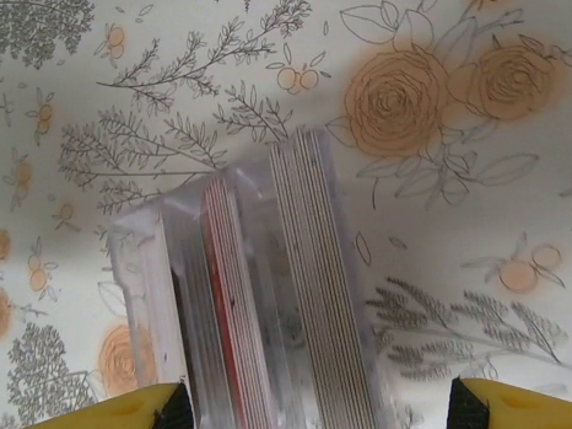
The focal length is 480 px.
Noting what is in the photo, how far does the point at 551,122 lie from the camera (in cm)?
15.6

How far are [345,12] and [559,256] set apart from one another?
0.403 feet

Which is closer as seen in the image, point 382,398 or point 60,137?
point 382,398

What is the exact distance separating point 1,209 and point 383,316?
0.23m

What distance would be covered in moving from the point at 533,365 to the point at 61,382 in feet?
0.75

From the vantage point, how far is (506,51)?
0.16m

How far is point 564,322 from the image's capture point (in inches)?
5.92

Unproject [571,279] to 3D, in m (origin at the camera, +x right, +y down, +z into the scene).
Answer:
(0.093, 0.021, 0.150)

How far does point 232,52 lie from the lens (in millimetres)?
217

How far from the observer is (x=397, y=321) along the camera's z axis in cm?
17.6

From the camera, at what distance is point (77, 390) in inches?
9.85

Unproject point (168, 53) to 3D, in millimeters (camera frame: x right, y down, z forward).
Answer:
(-56, -77, 234)

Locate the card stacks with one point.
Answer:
[232, 331]

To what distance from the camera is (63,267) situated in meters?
0.26

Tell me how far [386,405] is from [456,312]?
0.04 m

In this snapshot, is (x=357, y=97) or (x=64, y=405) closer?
(x=357, y=97)

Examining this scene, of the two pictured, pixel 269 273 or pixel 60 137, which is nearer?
pixel 269 273

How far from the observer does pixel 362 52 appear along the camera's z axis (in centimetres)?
18.8
